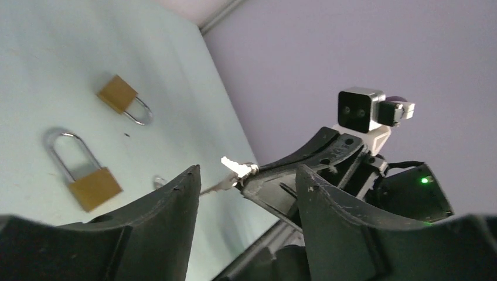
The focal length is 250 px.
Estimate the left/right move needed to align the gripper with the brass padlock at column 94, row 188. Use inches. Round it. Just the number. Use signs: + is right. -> -8
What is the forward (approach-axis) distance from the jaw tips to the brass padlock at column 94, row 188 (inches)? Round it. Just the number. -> 3
